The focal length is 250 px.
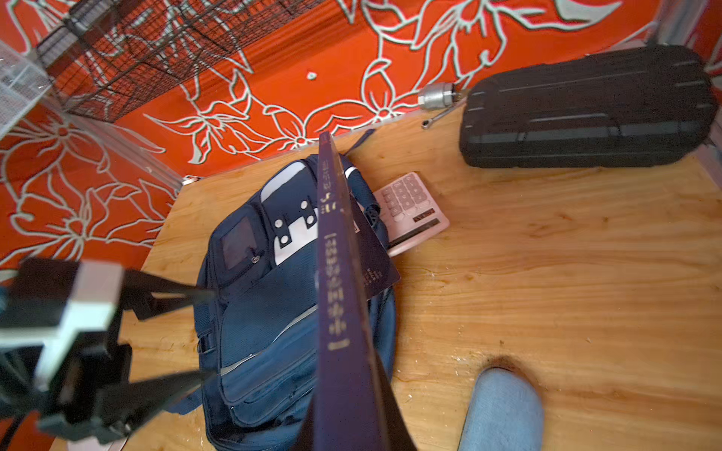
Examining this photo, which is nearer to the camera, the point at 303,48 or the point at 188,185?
the point at 303,48

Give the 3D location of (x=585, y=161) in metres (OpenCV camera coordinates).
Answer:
(0.302, -0.068, 0.327)

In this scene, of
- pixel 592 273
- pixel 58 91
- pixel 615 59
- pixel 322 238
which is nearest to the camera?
pixel 322 238

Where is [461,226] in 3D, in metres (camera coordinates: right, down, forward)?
(0.164, 0.013, 0.379)

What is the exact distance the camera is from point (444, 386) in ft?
0.972

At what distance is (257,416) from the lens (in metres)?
0.317

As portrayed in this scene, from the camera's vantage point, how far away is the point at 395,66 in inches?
19.59

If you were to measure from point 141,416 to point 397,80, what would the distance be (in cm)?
58.5

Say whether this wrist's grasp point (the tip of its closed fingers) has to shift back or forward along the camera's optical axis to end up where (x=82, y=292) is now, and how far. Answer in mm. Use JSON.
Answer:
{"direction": "forward", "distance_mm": 57}

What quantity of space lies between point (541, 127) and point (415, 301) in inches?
10.65

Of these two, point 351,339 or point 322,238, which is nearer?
point 351,339

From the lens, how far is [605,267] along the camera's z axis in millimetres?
285

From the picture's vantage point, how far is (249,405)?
1.076ft

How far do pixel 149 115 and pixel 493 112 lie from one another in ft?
2.645

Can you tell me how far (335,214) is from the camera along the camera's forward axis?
0.097 meters

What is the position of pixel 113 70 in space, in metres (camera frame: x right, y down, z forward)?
(-0.524, -0.300, 0.553)

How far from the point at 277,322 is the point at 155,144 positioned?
2.309 feet

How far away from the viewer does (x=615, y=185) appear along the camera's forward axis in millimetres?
318

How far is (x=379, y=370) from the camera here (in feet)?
0.219

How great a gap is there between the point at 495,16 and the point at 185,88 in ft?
2.136

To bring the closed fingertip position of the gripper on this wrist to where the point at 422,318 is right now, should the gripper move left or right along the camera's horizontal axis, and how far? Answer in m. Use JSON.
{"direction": "right", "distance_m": 0.095}

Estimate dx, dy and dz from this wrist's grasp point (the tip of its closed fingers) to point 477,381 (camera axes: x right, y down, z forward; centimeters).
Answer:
(13.5, 11.4, 17.6)

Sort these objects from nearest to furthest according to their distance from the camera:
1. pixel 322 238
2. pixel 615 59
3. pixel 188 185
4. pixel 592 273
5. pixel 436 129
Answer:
pixel 322 238
pixel 592 273
pixel 615 59
pixel 436 129
pixel 188 185

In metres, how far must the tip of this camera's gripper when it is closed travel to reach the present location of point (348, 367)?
0.039

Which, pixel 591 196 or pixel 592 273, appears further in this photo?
pixel 591 196

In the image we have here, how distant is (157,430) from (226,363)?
0.213 metres

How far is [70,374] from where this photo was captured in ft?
0.609
